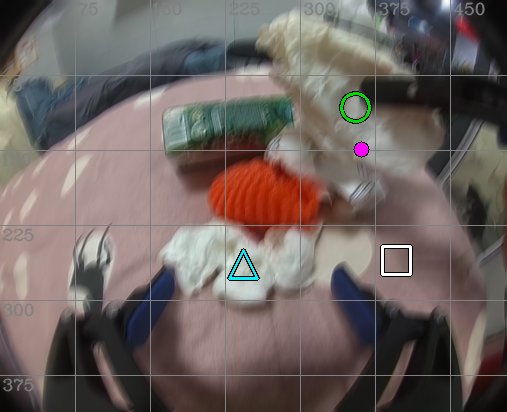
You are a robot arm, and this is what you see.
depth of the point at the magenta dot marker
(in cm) ~10.1 cm
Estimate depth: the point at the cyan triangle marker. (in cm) ~11.7 cm
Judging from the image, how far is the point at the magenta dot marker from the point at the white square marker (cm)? ~8.6 cm
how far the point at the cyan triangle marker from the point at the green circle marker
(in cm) ~12.1 cm
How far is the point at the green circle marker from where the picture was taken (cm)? ~9.5 cm
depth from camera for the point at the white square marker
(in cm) ~11.4 cm
